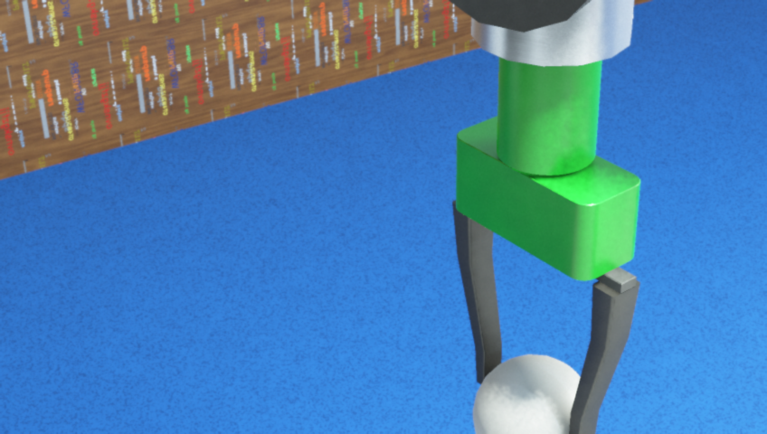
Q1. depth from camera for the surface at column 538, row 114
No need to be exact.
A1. It's 0.6 m away.

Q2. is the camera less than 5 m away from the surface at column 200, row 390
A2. yes

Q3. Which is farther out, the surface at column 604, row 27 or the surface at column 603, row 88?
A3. It's the surface at column 603, row 88.

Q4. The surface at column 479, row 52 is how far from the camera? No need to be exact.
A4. Looks like 3.9 m.

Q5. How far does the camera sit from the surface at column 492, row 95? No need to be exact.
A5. 3.6 m or so.

